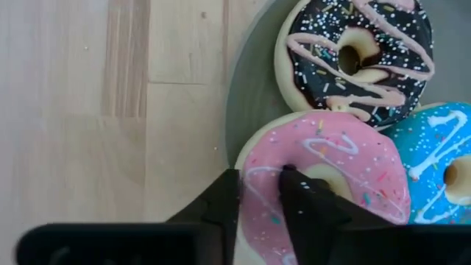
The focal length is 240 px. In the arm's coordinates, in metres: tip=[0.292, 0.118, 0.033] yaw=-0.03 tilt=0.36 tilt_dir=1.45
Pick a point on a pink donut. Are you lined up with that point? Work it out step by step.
Pink donut: at (324, 177)
Where the gripper would land: (260, 174)
Gap right in the image ≈ 0.024 m
Gap up in the image ≈ 0.002 m
Image right, in the arm's axes = (cos(yaw), sin(yaw)) = (cos(-0.03), sin(-0.03)) = (1.000, -0.030)
Image up, in the arm's axes = (-sin(yaw), cos(yaw)) = (0.030, 1.000)
Move = gap right * image right + gap up * image up = 0.024 * (1.000, -0.030) + 0.002 * (0.030, 1.000) = (0.024, 0.001) m
New position = tip + move = (0.292, 0.118) + (0.024, 0.001) = (0.316, 0.119) m
Distance to move = sqrt(0.024^2 + 0.001^2) = 0.024 m
Lined up (within 0.02 m)? 0.024 >= 0.02, so no
